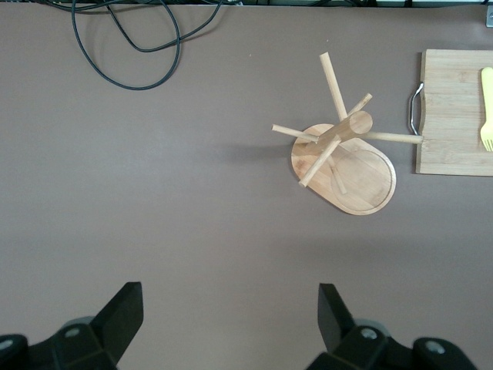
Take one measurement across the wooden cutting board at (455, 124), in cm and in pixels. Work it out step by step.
Physical span ≈ 23.8 cm
Edge pixels: (454, 174), (457, 50)
Span in the image = √((457 - 454)² + (174 - 50)²) = 124 px
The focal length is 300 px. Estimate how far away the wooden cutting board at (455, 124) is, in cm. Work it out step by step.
Depth = focal length · physical span / span in the image = 300 · 23.8 / 124 = 57.6 cm
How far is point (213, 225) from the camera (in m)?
0.609
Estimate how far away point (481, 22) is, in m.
0.580
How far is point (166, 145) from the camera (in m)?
0.606
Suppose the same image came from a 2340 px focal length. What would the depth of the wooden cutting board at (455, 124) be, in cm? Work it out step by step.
Depth = focal length · physical span / span in the image = 2340 · 23.8 / 124 = 449.1 cm
